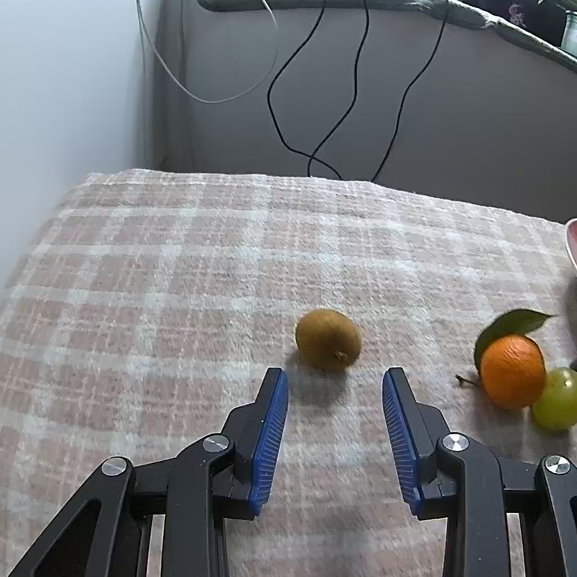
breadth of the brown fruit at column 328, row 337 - 2.8 cm
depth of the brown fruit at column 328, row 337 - 14.5 cm
